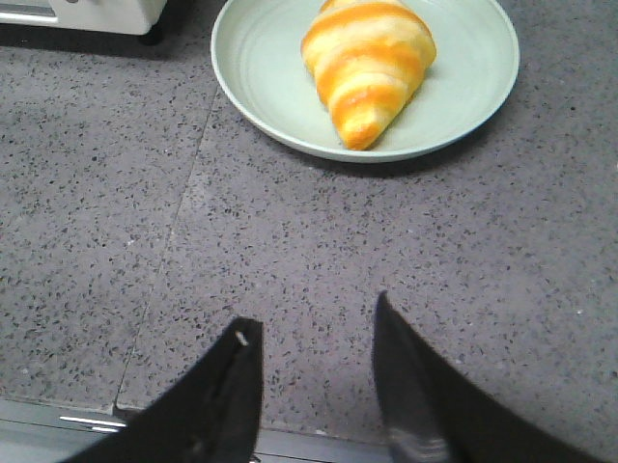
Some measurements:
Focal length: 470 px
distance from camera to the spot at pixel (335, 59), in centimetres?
28.3
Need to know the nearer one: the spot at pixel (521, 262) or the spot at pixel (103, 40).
spot at pixel (521, 262)
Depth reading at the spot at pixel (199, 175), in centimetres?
29.0
